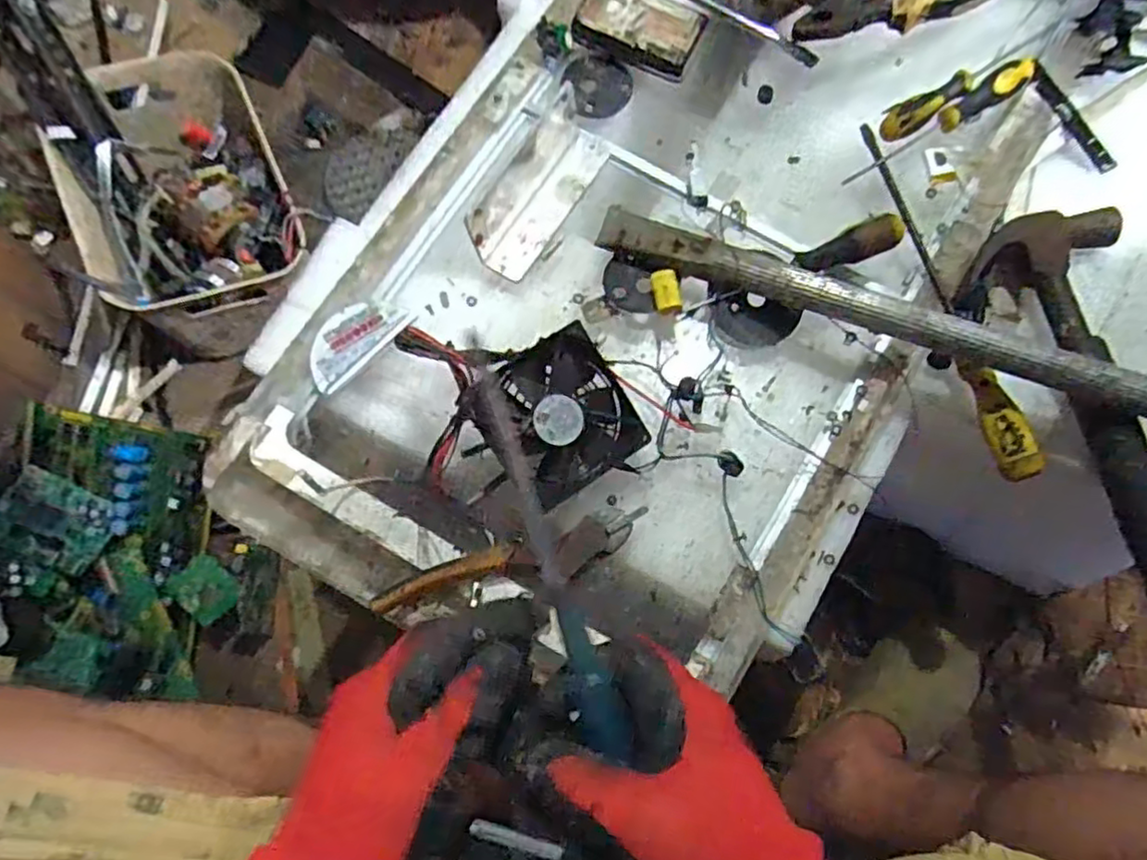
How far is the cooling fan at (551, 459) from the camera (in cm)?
44.1
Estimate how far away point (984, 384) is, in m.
0.473
